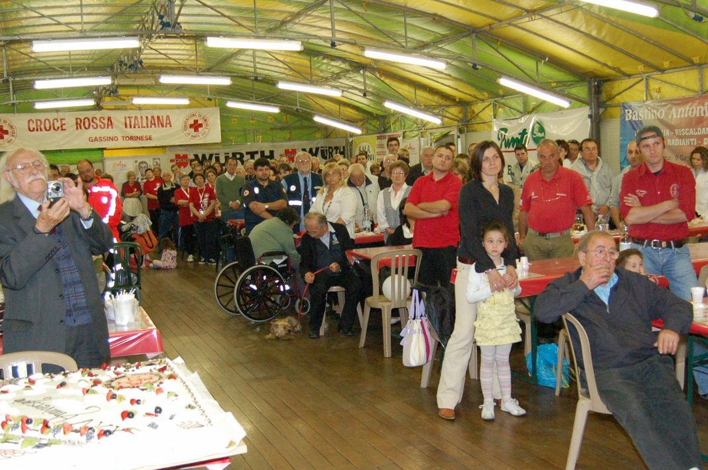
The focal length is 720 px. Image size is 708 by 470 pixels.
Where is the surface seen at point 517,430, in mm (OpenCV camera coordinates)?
(979, 1175, 4262)

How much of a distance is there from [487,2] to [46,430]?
10661mm

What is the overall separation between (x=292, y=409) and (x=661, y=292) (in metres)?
2.60

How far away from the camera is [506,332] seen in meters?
4.30

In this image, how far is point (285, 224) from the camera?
7.64 metres

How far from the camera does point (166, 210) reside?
13.8 m

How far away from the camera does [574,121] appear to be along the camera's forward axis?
45.8ft

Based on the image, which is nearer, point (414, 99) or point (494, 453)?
point (494, 453)

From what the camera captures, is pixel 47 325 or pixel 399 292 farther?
pixel 399 292

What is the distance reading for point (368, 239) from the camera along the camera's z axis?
7877 millimetres

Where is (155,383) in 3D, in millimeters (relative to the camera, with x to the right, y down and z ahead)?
(-746, 561, 2727)

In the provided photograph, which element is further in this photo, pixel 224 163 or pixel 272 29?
pixel 224 163

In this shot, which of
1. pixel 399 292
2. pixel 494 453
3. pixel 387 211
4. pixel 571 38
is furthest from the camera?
pixel 571 38

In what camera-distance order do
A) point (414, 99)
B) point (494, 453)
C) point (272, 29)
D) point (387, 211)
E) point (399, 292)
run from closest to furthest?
point (494, 453)
point (399, 292)
point (387, 211)
point (272, 29)
point (414, 99)

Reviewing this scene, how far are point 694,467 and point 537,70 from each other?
37.8ft

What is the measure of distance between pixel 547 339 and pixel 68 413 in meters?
4.30

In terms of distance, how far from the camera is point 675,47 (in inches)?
443

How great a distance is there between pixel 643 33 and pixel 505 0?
2247 mm

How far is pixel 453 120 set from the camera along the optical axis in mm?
18836

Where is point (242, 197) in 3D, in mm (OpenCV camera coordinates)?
(-1435, -482, 9328)

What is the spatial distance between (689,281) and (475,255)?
1.44 metres

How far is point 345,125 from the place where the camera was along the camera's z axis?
22.9m

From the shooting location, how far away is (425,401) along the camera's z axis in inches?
193
